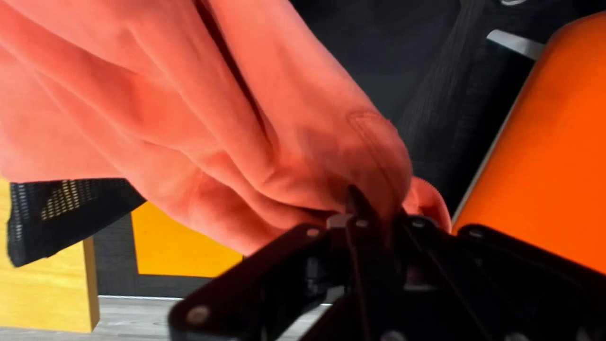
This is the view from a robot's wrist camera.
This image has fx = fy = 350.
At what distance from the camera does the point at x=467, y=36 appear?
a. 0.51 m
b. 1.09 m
b. 1.09 m

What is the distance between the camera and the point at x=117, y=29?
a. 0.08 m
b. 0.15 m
b. 0.15 m

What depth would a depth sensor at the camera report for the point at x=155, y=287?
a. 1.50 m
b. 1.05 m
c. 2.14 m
a. 1.50 m

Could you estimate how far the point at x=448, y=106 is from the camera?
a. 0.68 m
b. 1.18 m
b. 1.18 m

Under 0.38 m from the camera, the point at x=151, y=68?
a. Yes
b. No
a. Yes

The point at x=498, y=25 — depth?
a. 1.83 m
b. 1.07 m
b. 1.07 m

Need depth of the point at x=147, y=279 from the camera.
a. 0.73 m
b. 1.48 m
b. 1.48 m

